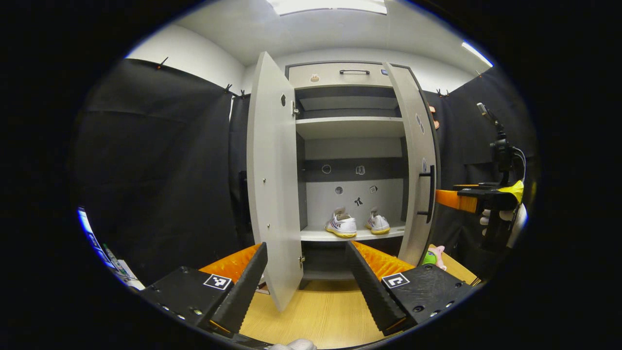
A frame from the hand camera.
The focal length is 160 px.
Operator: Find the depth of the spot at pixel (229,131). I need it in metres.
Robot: 0.95 m
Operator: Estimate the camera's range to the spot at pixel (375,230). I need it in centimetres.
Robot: 43 cm
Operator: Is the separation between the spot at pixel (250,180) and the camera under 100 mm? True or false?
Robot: False
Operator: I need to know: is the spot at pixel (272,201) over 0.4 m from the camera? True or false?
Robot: False
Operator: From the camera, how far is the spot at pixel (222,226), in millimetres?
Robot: 832 mm
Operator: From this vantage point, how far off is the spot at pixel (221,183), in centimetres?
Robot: 87 cm
